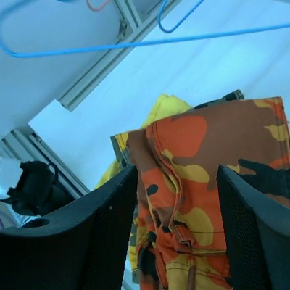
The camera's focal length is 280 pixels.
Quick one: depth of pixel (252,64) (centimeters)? 64.5
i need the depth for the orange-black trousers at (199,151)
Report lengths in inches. 15.5
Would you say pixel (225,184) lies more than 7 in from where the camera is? No
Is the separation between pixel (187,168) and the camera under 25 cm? No
